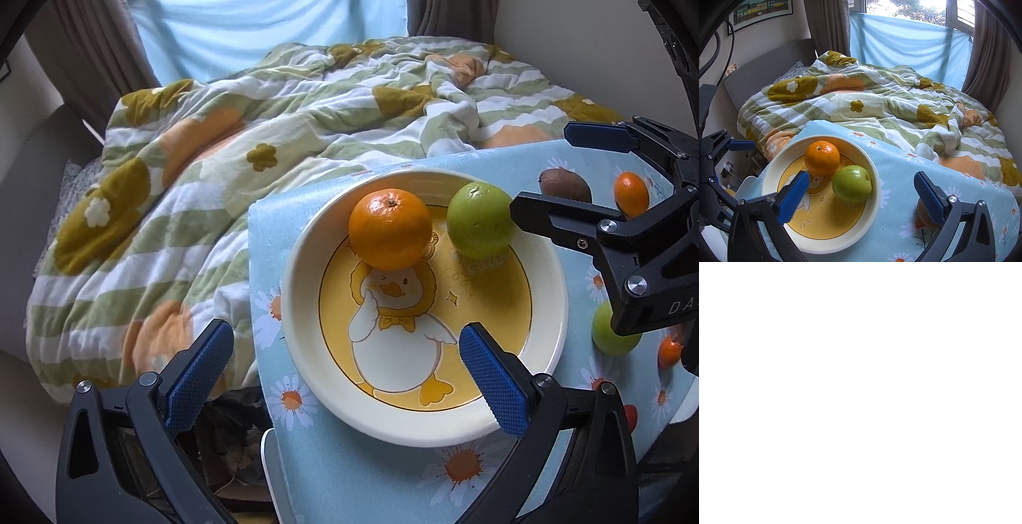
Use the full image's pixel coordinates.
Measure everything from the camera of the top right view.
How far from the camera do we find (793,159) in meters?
0.214

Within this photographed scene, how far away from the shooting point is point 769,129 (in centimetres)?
53.8

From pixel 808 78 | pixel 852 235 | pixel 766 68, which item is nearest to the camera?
pixel 852 235

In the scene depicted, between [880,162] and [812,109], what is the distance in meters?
0.488

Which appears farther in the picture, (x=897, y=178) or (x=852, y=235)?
(x=897, y=178)

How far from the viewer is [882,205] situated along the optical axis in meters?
0.170

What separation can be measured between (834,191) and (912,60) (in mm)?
1354

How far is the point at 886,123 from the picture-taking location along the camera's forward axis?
0.535m

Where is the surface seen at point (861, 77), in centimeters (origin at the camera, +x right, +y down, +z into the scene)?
(0.0, -35.7, 66.7)

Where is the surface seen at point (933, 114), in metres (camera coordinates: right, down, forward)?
(0.348, -0.109, 0.515)

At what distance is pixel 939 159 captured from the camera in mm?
366

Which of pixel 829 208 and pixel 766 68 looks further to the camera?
pixel 766 68

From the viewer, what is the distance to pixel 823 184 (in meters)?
0.188

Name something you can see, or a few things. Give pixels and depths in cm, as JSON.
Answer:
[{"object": "plate", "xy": [771, 171], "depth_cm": 17.6}, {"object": "orange", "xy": [822, 158], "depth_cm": 17.1}, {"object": "apple", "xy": [852, 184], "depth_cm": 14.2}]

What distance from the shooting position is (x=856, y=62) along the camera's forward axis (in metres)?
0.739

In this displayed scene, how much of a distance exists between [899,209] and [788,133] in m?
0.576

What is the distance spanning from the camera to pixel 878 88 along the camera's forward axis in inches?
27.93

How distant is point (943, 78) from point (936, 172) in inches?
50.52
